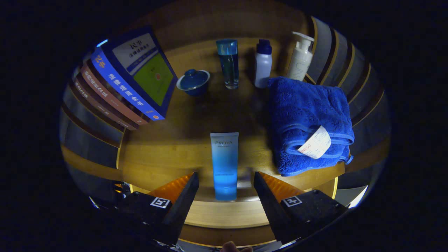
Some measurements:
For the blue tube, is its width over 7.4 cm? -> No.
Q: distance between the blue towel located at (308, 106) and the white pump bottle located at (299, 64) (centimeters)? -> Approx. 13.1 cm.
